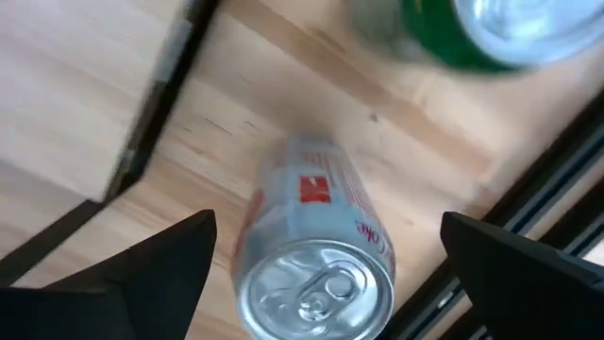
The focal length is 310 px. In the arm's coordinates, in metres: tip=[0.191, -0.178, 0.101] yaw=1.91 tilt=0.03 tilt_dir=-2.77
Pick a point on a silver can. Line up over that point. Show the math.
Silver can: pixel (316, 255)
Going straight down, the gripper lands at: (337, 222)
Error right in the image ~ -0.008 m
Error up in the image ~ -0.006 m
Image right, in the arm's axes = (cos(yaw), sin(yaw)) = (cos(1.91), sin(1.91)) = (-0.333, 0.943)
Image up, in the arm's axes = (-sin(yaw), cos(yaw)) = (-0.943, -0.333)
Move = error right * image right + error up * image up = -0.008 * (-0.333, 0.943) + (-0.006) * (-0.943, -0.333) = (0.008, -0.006) m
Target = tip + move = (0.191, -0.178) + (0.008, -0.006) = (0.199, -0.184) m
Length of the move = sqrt(0.008**2 + (-0.006)**2) = 0.010 m
Lined up before the move (within 0.02 m)? 0.010 < 0.02, so yes
